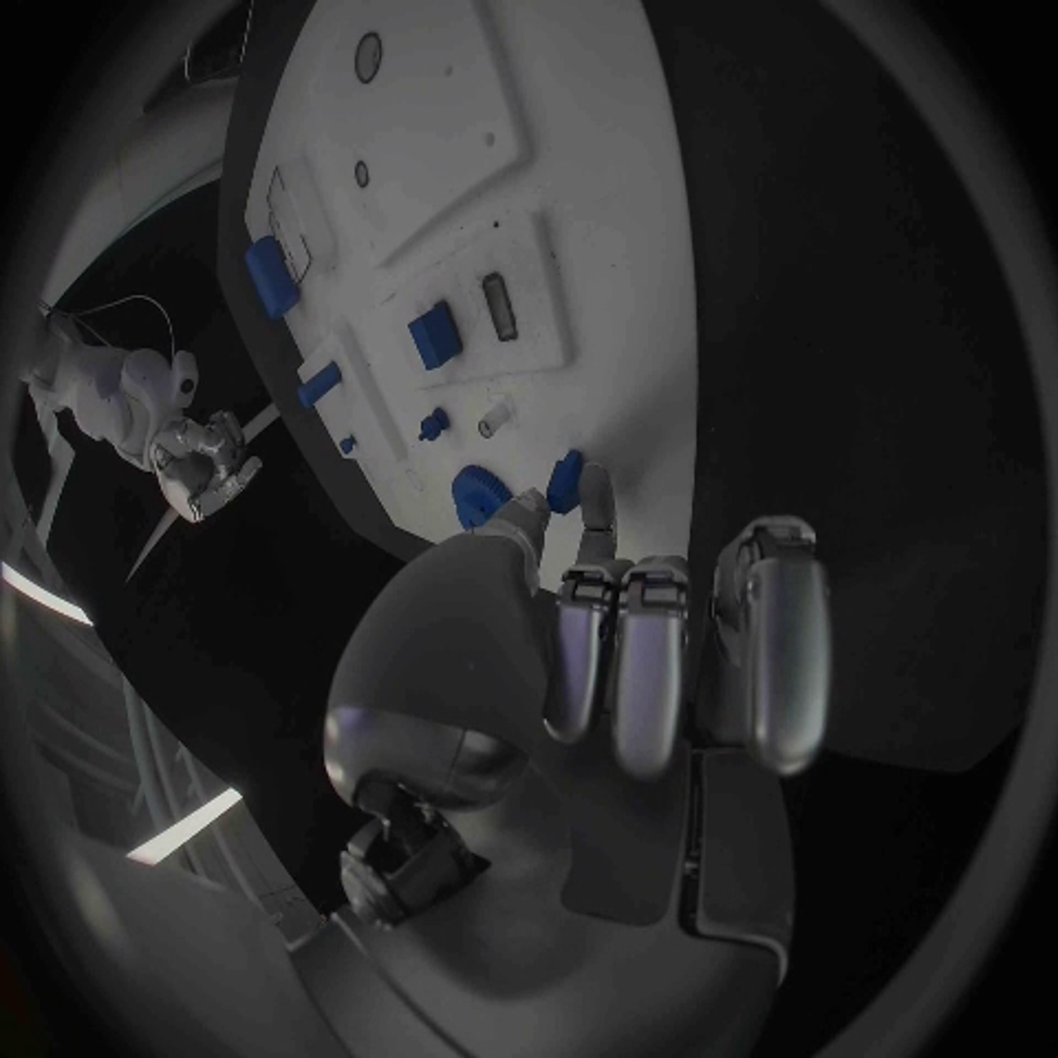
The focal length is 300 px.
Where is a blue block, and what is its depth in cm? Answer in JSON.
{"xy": [435, 336], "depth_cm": 12.5}
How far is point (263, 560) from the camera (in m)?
1.073
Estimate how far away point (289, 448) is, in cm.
121.5
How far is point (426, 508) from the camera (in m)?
0.309
